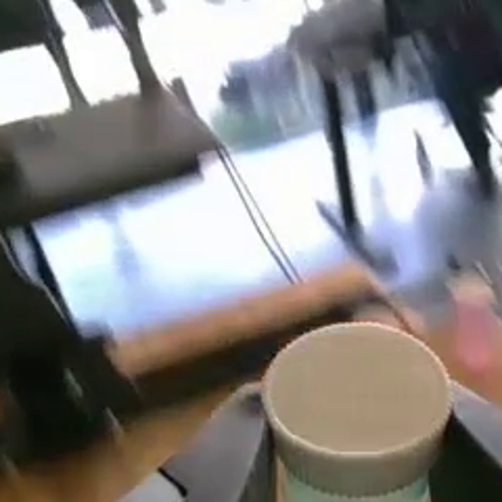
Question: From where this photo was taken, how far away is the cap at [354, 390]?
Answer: 94 mm

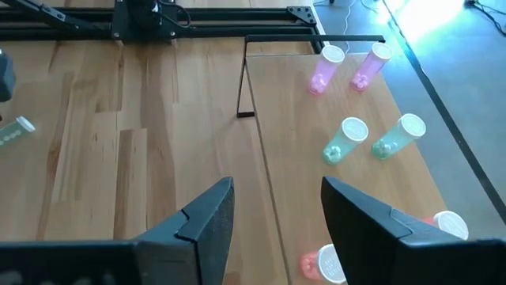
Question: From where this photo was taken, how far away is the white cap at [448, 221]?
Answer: 214 mm

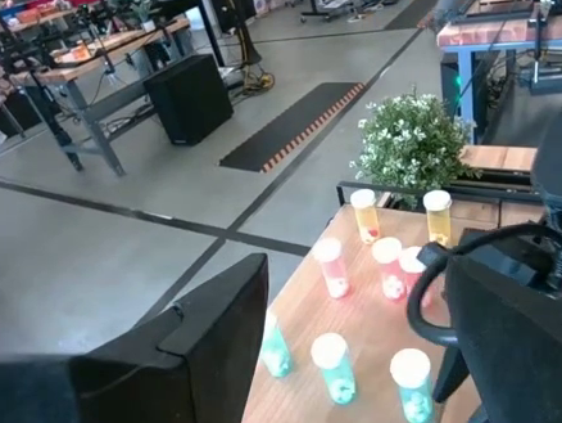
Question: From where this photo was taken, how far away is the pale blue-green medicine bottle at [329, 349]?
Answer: 315 mm

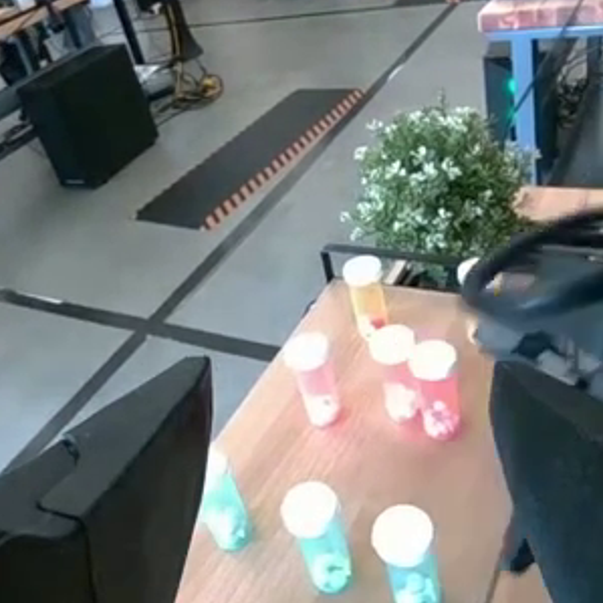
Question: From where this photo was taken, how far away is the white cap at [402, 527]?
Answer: 293 mm

